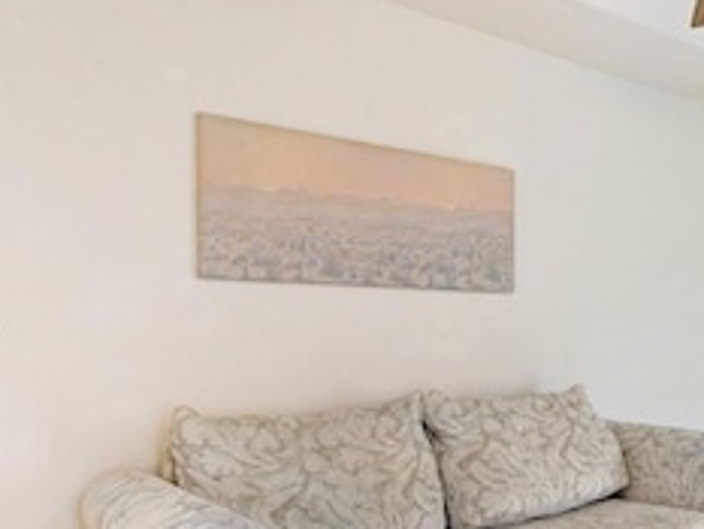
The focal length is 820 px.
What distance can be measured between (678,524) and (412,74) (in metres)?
1.99

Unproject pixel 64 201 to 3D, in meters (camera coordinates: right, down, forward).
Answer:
(-0.79, -0.17, 2.75)

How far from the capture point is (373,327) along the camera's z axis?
3206mm

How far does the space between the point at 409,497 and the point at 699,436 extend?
1.15 m

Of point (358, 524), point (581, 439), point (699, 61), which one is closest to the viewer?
point (358, 524)

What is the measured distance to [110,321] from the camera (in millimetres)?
2788

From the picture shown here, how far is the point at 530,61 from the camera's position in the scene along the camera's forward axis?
3.68 metres

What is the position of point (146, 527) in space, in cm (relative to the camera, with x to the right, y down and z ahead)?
(-45, 62, 206)

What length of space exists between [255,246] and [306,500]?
909mm

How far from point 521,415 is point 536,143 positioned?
1305 millimetres

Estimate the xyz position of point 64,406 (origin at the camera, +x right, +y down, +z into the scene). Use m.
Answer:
(-0.80, 0.43, 2.71)

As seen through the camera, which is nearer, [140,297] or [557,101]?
[140,297]

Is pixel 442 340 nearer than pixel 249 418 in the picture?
No

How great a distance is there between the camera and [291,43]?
312 cm

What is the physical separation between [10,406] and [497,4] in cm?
213

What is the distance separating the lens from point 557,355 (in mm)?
3655

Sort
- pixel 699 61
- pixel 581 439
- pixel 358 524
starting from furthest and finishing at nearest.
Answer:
pixel 699 61, pixel 581 439, pixel 358 524

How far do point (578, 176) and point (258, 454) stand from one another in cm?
206

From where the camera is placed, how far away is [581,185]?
381 centimetres

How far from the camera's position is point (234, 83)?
9.90ft

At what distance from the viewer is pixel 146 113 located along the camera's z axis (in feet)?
9.44

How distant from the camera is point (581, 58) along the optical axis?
3.75m

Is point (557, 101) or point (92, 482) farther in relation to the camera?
point (557, 101)
